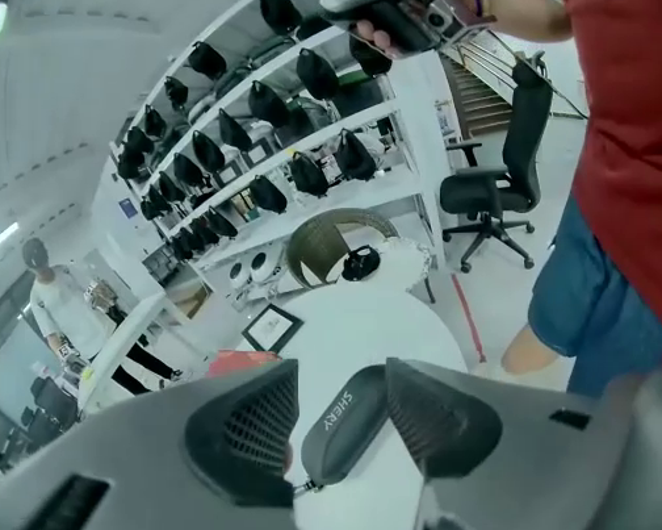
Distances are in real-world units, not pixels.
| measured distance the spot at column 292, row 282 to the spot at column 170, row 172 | 1256 millimetres. |
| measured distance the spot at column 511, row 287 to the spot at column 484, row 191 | 565 millimetres. |
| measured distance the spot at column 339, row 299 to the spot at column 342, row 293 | 17 millimetres. |
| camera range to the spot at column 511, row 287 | 883 millimetres. |
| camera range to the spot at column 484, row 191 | 860 millimetres. |
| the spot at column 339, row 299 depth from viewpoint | 435 millimetres. |
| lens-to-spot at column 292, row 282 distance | 1650 millimetres. |
